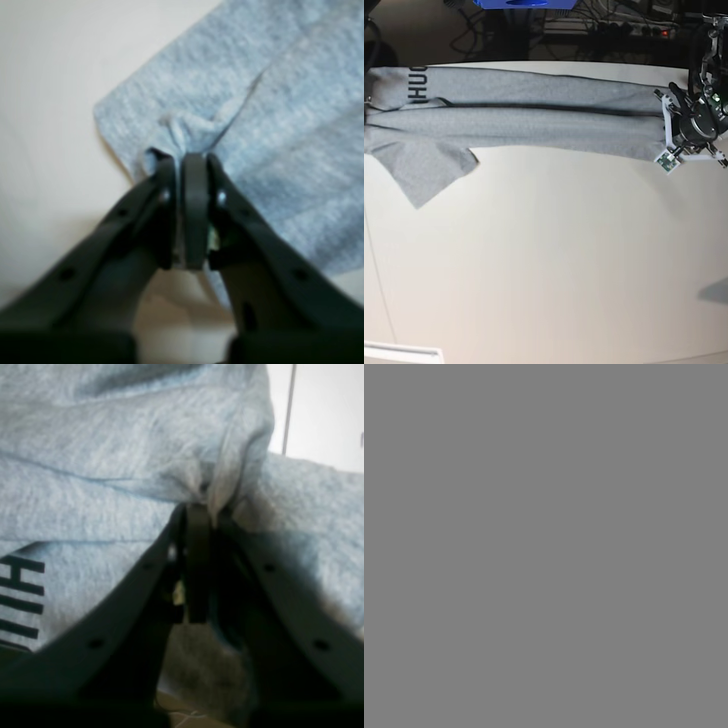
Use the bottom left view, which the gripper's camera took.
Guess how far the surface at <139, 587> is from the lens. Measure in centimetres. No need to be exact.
8 cm
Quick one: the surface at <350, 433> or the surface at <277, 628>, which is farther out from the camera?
The surface at <350, 433>
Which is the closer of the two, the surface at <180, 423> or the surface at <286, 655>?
The surface at <286, 655>
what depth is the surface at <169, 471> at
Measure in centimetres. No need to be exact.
12 cm
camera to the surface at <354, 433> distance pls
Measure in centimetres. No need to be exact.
10 cm
